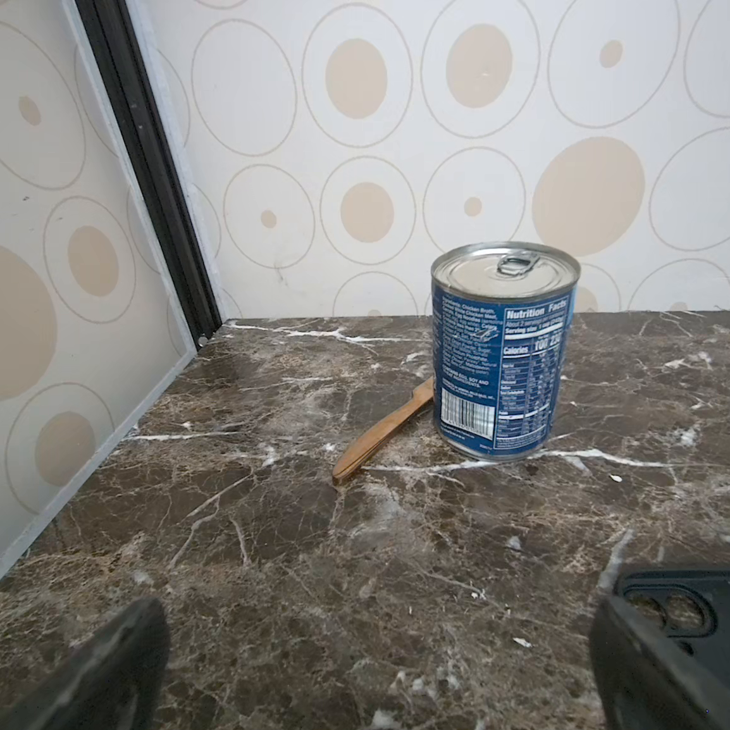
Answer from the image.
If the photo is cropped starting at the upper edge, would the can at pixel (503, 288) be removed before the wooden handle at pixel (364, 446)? yes
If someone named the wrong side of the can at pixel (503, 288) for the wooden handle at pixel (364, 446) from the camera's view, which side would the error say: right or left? right
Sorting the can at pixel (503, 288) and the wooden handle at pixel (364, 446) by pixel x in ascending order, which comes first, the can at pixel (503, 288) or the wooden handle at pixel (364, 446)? the wooden handle
